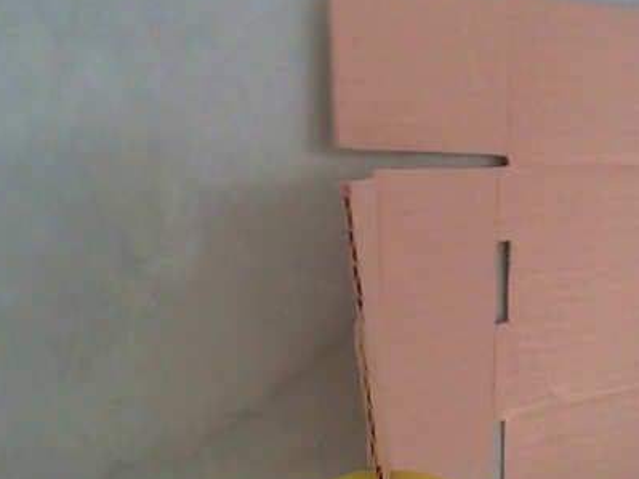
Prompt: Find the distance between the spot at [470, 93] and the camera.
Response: 141 mm

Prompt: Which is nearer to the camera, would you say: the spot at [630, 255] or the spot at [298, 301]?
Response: the spot at [298, 301]

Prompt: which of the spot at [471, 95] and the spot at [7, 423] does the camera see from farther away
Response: the spot at [471, 95]

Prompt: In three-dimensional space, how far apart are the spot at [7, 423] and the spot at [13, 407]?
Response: 3 mm

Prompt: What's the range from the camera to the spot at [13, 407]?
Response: 117 mm

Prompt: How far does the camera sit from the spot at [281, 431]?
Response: 134 mm

